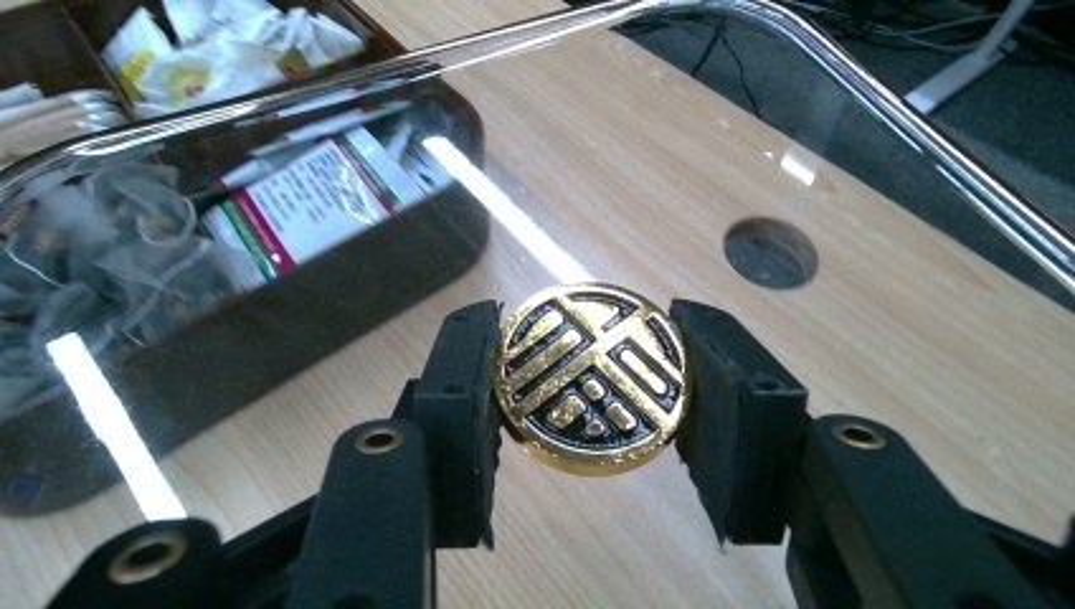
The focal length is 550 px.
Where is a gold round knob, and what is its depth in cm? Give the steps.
Pixel: (592, 386)
Edge pixels: (592, 285), (592, 473)
Size in pixels = 473 - 285 = 188 px
True size: about 3.2 cm
Depth = focal length * true size / size in pixels = 550 * 3.2 / 188 = 9.4 cm
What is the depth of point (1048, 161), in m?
1.33
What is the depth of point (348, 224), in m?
0.23
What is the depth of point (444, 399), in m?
0.07
